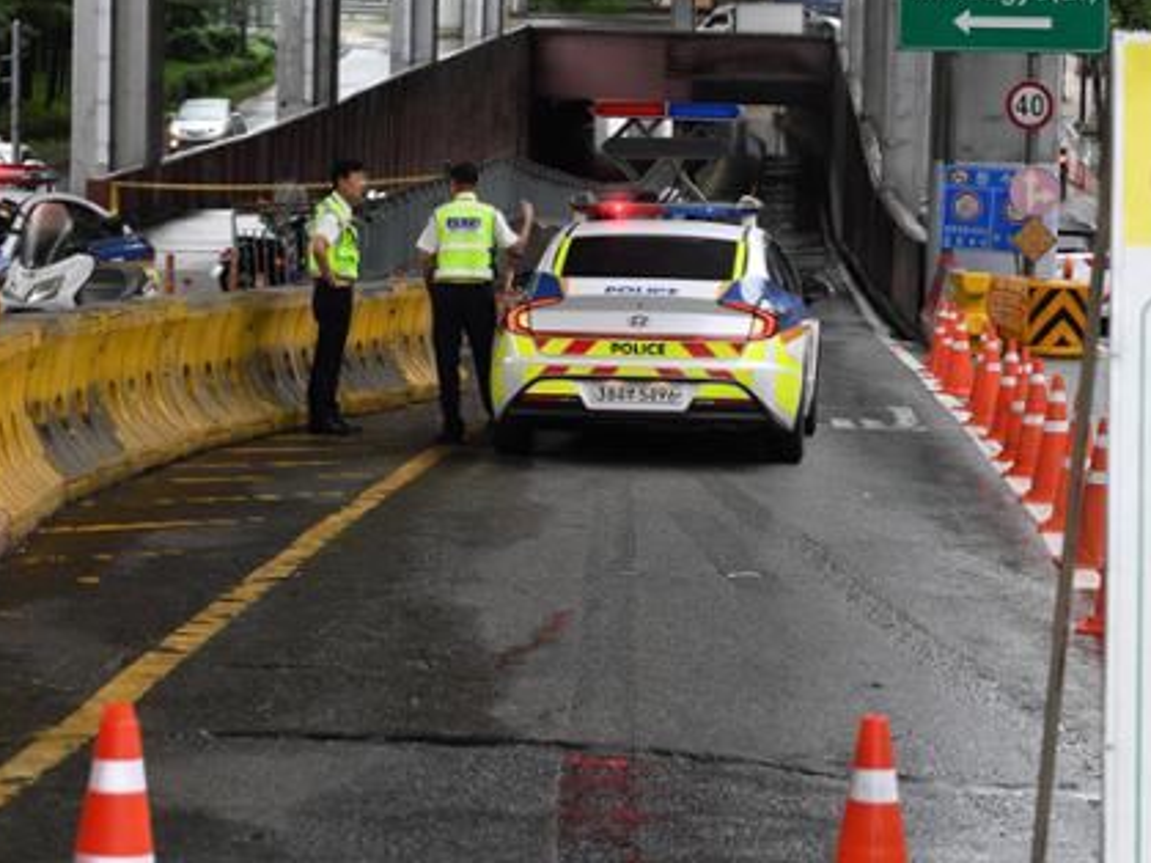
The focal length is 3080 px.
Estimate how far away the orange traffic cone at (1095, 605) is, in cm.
1211.7
